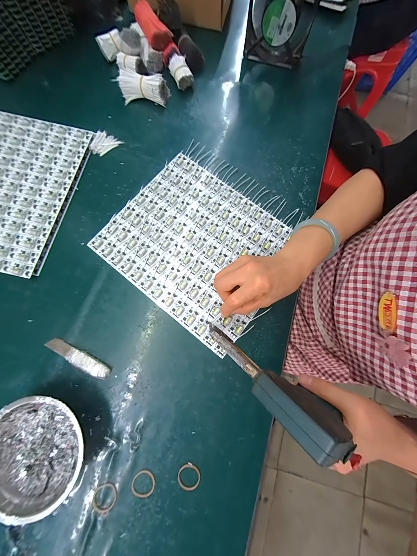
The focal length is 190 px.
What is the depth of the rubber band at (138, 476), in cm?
25.4
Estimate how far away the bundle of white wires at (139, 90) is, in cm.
37.7
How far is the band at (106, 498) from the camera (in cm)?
24.9
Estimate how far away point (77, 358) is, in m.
0.279
